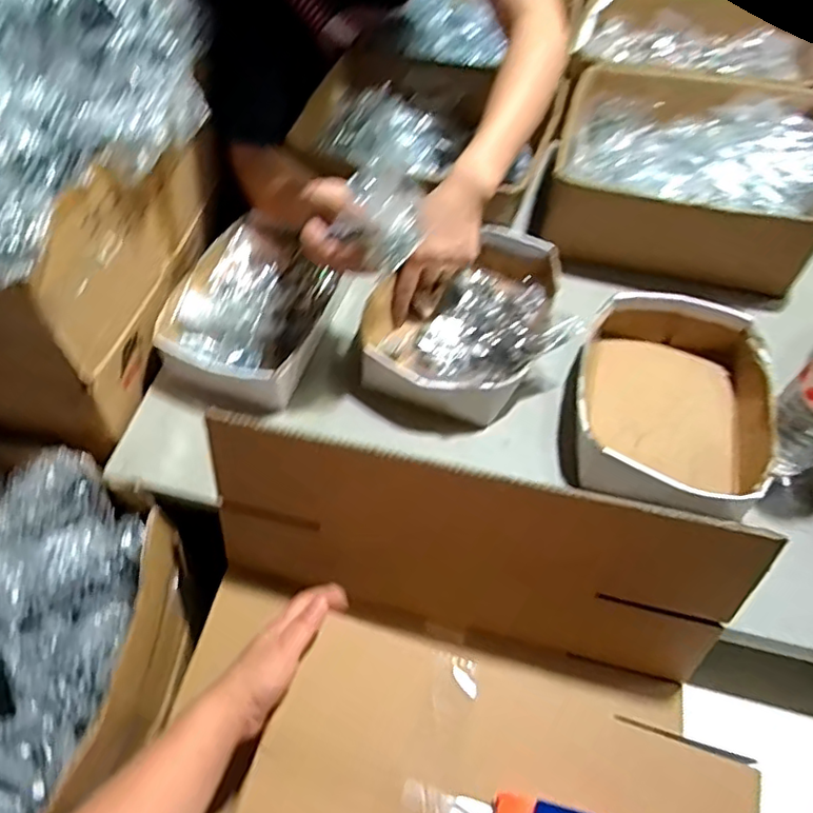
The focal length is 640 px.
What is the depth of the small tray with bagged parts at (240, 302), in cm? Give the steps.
Edges: (291, 240), (209, 392)
Actual span ≈ 21.3 cm
Span in pixels = √((291 - 209)² + (392 - 240)²) = 173 px
Depth = focal length · actual span / span in pixels = 640 · 21.3 / 173 = 78.8 cm
